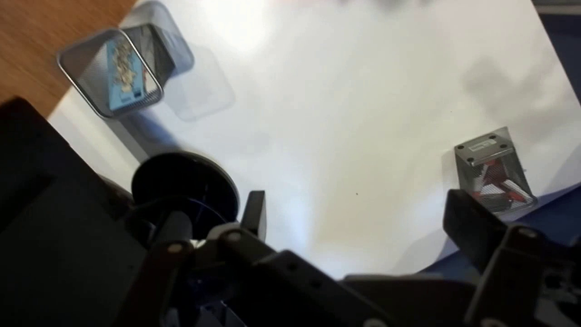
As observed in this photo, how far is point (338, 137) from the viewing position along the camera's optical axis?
0.568 meters

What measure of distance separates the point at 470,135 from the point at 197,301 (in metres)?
0.579

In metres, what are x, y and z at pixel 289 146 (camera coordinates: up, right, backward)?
(0.032, -0.006, -0.576)

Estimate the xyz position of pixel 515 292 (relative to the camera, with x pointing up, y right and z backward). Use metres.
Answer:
(-0.031, 0.054, -0.081)

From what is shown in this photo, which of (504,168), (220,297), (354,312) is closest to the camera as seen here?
(354,312)

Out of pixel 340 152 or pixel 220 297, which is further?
pixel 340 152

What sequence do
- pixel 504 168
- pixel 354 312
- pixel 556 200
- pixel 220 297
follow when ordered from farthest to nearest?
pixel 556 200, pixel 504 168, pixel 220 297, pixel 354 312

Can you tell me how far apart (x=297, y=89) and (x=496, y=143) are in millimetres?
337

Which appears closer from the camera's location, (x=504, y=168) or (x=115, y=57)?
(x=115, y=57)

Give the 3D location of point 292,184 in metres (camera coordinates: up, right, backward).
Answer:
(-0.036, -0.001, -0.619)

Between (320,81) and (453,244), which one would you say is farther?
(453,244)

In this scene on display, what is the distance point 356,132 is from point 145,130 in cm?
35.3

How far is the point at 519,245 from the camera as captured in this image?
108 mm

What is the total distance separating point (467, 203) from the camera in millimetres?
141

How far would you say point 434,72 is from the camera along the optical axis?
0.513 meters

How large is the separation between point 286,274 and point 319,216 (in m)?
0.581

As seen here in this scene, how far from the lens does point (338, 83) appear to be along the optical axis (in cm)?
52.0

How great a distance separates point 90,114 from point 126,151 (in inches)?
3.17

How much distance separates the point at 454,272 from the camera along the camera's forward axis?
0.715m

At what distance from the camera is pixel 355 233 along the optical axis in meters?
0.690

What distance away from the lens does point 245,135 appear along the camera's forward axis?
0.564m

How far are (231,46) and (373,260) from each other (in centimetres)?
53.3

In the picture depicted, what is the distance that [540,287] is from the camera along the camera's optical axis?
0.276 feet
